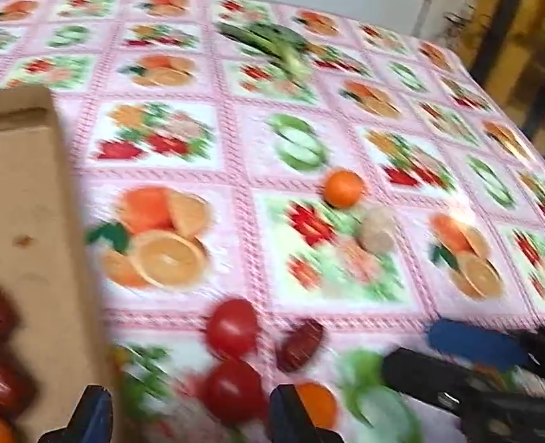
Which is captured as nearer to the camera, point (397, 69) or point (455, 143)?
point (455, 143)

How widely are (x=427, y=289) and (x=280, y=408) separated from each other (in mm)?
205

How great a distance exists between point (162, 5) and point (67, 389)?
599 mm

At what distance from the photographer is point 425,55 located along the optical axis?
0.696 m

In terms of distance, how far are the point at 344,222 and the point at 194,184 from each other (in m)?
0.113

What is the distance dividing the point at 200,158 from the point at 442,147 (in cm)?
29.6

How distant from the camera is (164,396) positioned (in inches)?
6.94

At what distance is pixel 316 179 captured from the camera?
33.2 cm

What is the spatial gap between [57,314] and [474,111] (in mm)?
649

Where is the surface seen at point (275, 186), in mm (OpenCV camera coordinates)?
(2, -26, 311)

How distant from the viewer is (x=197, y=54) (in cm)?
46.8

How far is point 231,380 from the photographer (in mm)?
165

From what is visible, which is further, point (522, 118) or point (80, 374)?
point (522, 118)

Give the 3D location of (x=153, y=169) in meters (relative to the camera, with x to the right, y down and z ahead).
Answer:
(-0.086, -0.040, 0.293)

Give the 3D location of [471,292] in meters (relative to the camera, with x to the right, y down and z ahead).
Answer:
(0.158, 0.048, 0.291)

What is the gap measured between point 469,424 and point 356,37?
65.9cm

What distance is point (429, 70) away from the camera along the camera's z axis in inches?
25.84

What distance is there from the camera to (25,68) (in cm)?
38.1

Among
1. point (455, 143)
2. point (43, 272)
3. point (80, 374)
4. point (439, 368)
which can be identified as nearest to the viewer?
point (439, 368)

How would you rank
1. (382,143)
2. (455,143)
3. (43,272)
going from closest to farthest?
(43,272) → (382,143) → (455,143)

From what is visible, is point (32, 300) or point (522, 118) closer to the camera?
point (32, 300)

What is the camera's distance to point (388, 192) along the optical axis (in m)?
0.347

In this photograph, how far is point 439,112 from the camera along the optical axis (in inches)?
21.14
